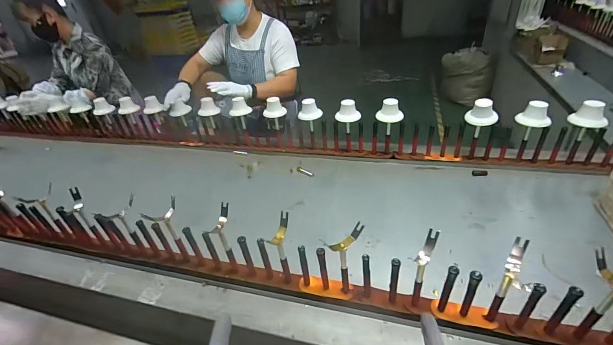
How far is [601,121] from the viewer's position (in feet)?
2.836

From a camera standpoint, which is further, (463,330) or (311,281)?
(311,281)

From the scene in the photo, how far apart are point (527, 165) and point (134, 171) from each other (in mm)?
1697

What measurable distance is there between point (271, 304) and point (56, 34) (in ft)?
6.789

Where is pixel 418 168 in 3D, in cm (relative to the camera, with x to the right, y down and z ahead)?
(43.7, -1.7, 115.9)

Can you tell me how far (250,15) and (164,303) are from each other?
1.302 m

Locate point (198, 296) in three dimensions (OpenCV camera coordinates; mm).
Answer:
(-280, 322, 776)

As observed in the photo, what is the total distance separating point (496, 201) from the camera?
36.34 inches

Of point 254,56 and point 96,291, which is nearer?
point 96,291

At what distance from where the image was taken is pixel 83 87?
5.750 feet

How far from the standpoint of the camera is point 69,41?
1775mm

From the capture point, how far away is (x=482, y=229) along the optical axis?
879 mm

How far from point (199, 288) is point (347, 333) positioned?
406mm

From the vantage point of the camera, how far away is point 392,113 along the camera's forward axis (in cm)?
109.4

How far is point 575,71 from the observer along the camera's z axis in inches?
79.91

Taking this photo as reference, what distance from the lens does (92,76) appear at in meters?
1.749

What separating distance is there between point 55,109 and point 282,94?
1.256 metres

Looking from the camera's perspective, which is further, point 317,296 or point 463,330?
point 317,296

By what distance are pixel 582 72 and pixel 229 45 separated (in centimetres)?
227.8

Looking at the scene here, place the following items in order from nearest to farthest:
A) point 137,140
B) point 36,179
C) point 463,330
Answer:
point 463,330, point 36,179, point 137,140

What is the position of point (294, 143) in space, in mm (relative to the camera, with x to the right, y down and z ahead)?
(-53, -133, 1360)

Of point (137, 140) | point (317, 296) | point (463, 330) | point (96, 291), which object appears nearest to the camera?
point (463, 330)

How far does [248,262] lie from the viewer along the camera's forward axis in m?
0.781
